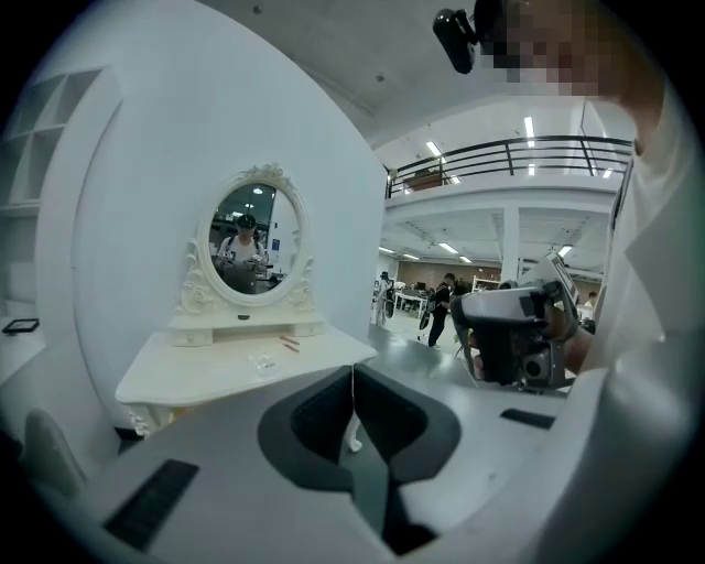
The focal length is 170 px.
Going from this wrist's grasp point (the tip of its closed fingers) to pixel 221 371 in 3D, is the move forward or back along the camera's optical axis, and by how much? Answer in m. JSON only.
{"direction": "forward", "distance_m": 0.311}

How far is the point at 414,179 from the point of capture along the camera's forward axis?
322.5 cm

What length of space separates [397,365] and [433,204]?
9.449ft

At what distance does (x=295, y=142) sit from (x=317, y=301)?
0.963 m

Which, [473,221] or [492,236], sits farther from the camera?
[492,236]

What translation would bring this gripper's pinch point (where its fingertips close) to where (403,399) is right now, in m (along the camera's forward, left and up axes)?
(-0.044, -0.017, -0.001)

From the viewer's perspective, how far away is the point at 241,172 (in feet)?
2.030

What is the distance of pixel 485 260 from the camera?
4.771 meters

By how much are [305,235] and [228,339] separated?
65.7 centimetres

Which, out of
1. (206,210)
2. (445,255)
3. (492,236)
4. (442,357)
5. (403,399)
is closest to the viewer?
(403,399)

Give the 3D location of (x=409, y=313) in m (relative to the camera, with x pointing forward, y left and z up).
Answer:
(5.379, -1.979, -1.051)

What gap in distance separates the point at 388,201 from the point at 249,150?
11.688 ft

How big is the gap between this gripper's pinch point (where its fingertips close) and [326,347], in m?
0.698

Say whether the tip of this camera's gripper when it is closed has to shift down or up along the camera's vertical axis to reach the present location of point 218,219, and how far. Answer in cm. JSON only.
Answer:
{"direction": "up", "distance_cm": 34.4}

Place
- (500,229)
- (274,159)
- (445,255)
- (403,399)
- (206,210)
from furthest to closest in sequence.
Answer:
1. (445,255)
2. (500,229)
3. (274,159)
4. (206,210)
5. (403,399)

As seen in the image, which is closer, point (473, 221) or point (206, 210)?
point (206, 210)

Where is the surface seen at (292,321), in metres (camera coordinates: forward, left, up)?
(0.793, 0.288, -0.194)

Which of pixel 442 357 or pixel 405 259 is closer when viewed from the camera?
pixel 442 357

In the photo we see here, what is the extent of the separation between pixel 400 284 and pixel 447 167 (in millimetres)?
3405

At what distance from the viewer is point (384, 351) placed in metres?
2.416

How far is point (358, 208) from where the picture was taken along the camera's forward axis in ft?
3.778

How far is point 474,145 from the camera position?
2.084 m

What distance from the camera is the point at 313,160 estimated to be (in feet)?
2.836

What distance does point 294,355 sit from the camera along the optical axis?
2.077 ft

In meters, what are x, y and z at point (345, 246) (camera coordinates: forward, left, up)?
(1.104, 0.034, 0.244)

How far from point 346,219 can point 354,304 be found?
0.606m

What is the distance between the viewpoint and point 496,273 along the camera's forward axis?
4.450 metres
